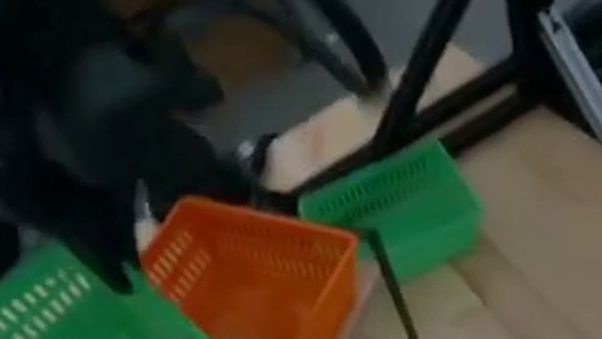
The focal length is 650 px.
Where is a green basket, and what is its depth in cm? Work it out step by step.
Position in the image: (408, 199)
Opposite edges: (368, 167), (420, 271)
Size in pixels = √((420 - 368)² + (271 - 167)²) = 116 px
Physical size ≈ 11.8 cm
Distance = focal length · physical size / size in pixels = 650 · 11.8 / 116 = 66.1 cm
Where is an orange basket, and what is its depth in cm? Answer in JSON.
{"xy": [257, 269], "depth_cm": 48.8}
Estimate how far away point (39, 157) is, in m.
0.292
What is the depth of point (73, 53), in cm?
27.5
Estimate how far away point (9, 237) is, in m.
0.300
